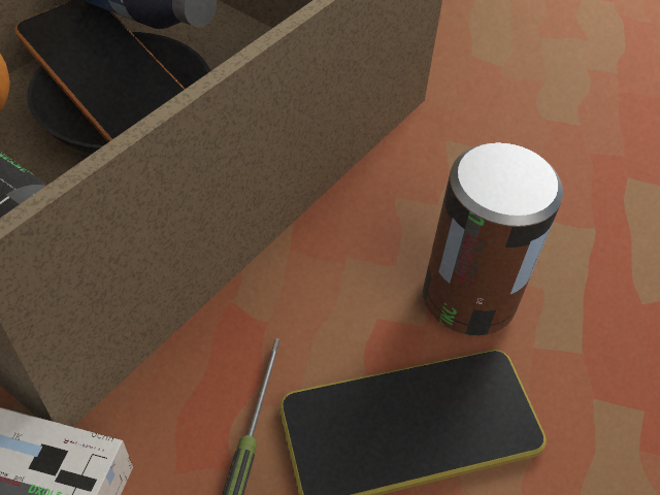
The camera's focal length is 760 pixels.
From the surface at (458, 11) to the can at (489, 236) it is 39.5 cm.
The phone at (409, 426) is at a depth of 46.0 cm.
The distance from the camera to the can at (489, 236) is 43.0 cm.
The surface at (103, 277) has a depth from the camera of 40.9 cm.
Of the surface at (535, 453) and the surface at (458, 11), nearest the camera position is the surface at (535, 453).
Measured point to point, the surface at (467, 58) and the phone at (409, 426) are 38.3 cm apart.
Of the surface at (229, 63) and the surface at (223, 337), the more remote from the camera is the surface at (223, 337).
By my estimate, the surface at (467, 58) is 70.5 cm from the camera.
